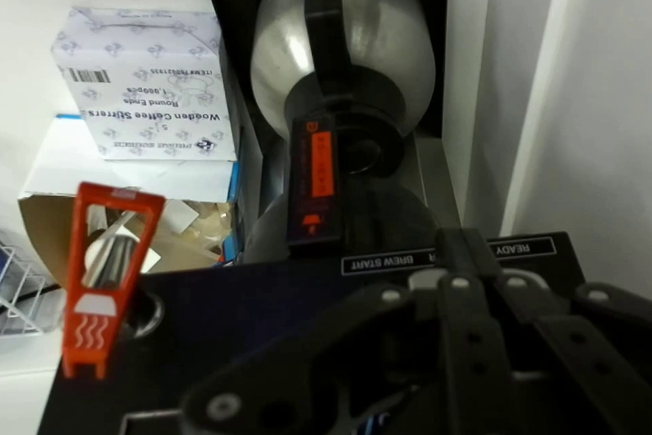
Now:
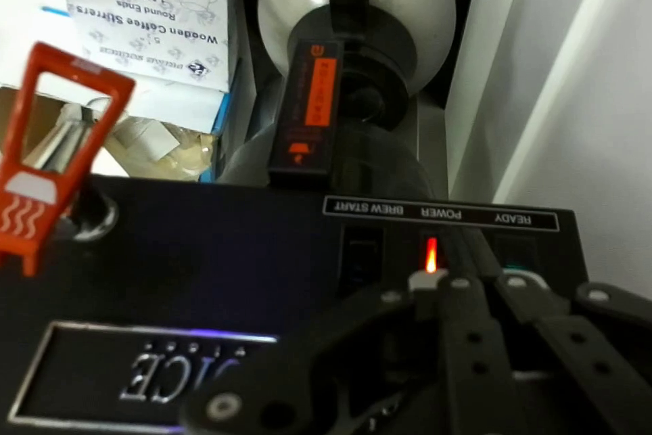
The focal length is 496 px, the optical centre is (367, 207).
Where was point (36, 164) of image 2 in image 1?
[91, 279]
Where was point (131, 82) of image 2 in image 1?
[161, 196]
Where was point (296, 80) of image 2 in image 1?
[298, 156]
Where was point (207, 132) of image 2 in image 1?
[223, 201]
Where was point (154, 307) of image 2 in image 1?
hidden
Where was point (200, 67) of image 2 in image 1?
[207, 143]
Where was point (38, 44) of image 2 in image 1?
[83, 183]
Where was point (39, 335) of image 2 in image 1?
[117, 429]
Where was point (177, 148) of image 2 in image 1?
[197, 218]
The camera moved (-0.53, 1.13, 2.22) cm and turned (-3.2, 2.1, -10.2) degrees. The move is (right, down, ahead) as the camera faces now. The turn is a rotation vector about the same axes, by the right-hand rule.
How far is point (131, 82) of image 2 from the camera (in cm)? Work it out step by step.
In image 1: (161, 196)
Lens distortion: small
With the camera's turn undone = (161, 196) rotated by (3.2, -2.1, 10.2) degrees = (146, 129)
Disparity in y = 129 − 82 = 47 px
Pixels from centre = 129 − 207 = -78 px
Depth = (focal length × move down − pixels from centre × move ahead) / disparity = (496 × 1.13 − (-78) × 2.22) / 47 = (560.48 − (-173.16)) / 47 = 733.64 / 47 = 15.6 cm
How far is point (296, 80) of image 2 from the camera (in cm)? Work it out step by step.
In image 1: (298, 156)
Lens distortion: small
With the camera's turn undone = (298, 156) rotated by (3.2, -2.1, 10.2) degrees = (292, 114)
Disparity in y = 114 − 80 = 34 px
Pixels from centre = 114 − 207 = -93 px
Depth = (focal length × move down − pixels from centre × move ahead) / disparity = (496 × 1.13 − (-93) × 2.22) / 34 = (560.48 − (-206.46)) / 34 = 766.94 / 34 = 22.6 cm
